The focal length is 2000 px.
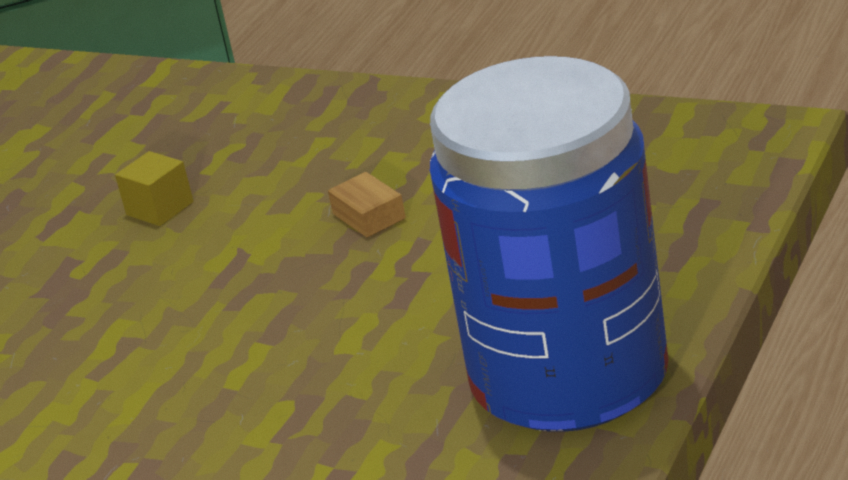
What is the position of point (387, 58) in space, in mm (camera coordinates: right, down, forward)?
(-53, -264, 2909)

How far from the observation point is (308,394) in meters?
0.763

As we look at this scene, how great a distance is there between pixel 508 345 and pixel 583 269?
42mm

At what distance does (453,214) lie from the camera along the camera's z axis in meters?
0.681

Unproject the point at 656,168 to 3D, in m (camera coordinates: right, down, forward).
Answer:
(0.100, -0.031, 0.859)

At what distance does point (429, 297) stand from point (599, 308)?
13.2 cm

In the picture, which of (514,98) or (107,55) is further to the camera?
(107,55)

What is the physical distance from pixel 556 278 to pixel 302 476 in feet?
0.405

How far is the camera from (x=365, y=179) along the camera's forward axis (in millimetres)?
863

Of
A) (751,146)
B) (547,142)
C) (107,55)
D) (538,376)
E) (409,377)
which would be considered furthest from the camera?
(107,55)

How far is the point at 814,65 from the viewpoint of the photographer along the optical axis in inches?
106.16

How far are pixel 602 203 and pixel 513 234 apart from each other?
0.031 m

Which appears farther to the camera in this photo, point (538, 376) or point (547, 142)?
point (538, 376)

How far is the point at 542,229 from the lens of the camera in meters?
0.666

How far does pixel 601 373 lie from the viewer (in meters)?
0.701

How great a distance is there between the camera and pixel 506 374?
0.706 m

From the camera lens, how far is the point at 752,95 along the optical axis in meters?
2.656
